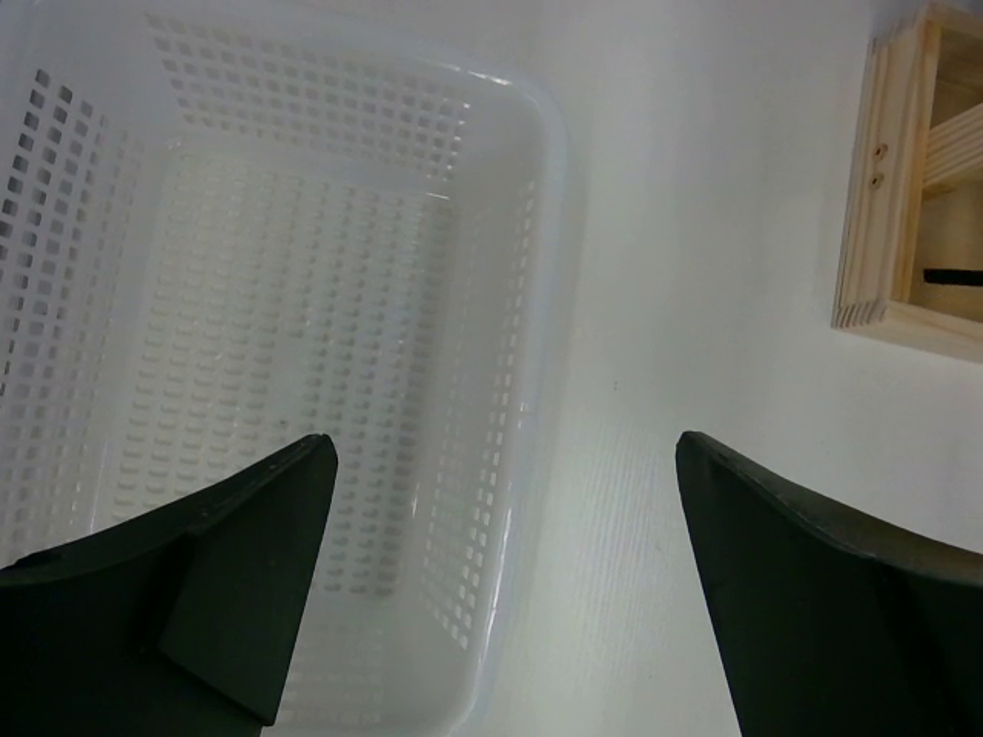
Taken left-right from the claw, the white basket near (281,214) is located 141 millimeters to the left.
Measured along the approach axis, the fingertips are short of the white basket near (281,214) by 237 millimeters.
